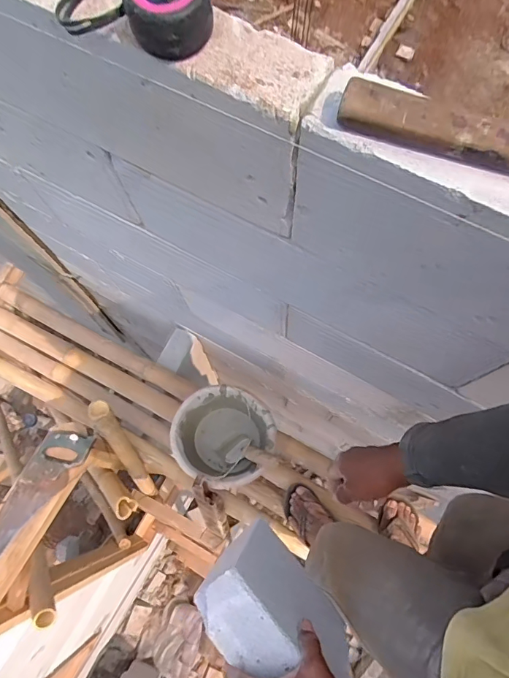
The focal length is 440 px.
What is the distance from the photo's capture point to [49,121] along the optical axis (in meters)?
0.65

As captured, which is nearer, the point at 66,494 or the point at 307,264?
the point at 307,264

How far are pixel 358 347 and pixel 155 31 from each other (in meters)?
0.55

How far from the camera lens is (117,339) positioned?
2.57 m

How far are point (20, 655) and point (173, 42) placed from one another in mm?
1978

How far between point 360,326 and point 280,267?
15.9 centimetres

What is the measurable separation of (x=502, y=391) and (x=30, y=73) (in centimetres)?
73.0

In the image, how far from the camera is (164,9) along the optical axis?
36.9cm

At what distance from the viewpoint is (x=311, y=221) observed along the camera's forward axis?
1.668ft

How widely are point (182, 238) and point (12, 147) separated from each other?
36.6 centimetres

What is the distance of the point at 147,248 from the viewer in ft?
3.06

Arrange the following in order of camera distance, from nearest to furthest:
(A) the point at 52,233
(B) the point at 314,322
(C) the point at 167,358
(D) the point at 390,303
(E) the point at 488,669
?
(E) the point at 488,669 → (D) the point at 390,303 → (B) the point at 314,322 → (A) the point at 52,233 → (C) the point at 167,358

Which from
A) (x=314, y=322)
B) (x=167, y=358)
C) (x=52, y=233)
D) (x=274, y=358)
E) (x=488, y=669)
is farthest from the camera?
(x=167, y=358)

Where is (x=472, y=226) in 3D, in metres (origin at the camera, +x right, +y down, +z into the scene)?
(0.184, -0.093, 0.378)

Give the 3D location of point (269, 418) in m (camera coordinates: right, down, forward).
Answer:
(0.037, 0.205, 1.115)

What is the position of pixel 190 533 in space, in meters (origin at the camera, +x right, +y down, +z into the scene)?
(-0.208, 0.630, 1.379)

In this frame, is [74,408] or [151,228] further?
[74,408]

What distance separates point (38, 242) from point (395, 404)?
125.2cm

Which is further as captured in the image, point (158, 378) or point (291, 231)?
point (158, 378)

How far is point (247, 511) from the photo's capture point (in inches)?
47.48

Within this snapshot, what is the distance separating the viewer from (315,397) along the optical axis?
1.33 m

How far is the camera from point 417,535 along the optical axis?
44.03 inches

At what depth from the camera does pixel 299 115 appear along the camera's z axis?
1.273ft
